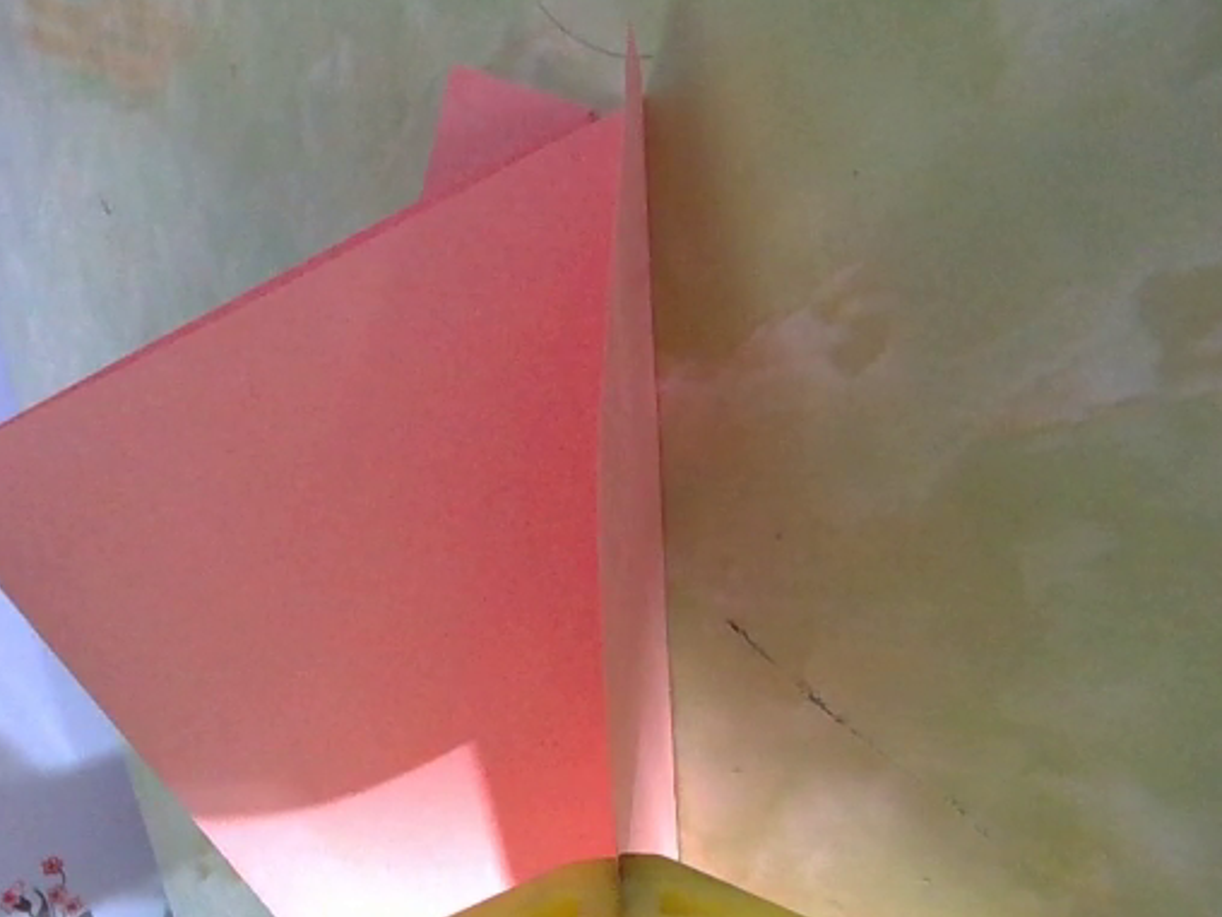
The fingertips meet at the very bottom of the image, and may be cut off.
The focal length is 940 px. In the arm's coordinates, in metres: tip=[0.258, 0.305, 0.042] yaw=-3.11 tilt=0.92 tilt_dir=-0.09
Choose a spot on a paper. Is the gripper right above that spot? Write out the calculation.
Paper: at (333, 542)
Going straight down, the gripper lands at: (813, 796)
Gap right in the image ≈ -0.062 m
Gap up in the image ≈ 0.022 m
Image right, in the arm's axes = (cos(yaw), sin(yaw)) = (cos(-3.11), sin(-3.11)) = (-1.000, -0.032)
Image up, in the arm's axes = (-sin(yaw), cos(yaw)) = (0.032, -1.000)
Move = gap right × image right + gap up × image up = -0.062 × (-1.000, -0.032) + 0.022 × (0.032, -1.000) = (0.063, -0.020) m
Target = tip + move = (0.258, 0.305) + (0.063, -0.020) = (0.321, 0.285) m
Length of the move = √(0.063² + (-0.020)²) = 0.066 m
Lined up (within 0.02 m)? 0.066 ≥ 0.02, so no
